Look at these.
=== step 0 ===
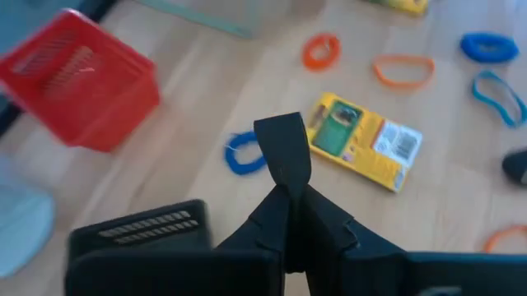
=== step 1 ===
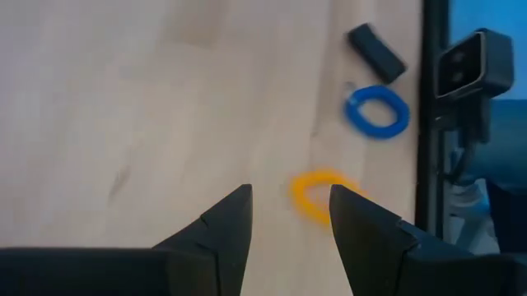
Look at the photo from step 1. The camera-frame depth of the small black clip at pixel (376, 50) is 0.234 m.
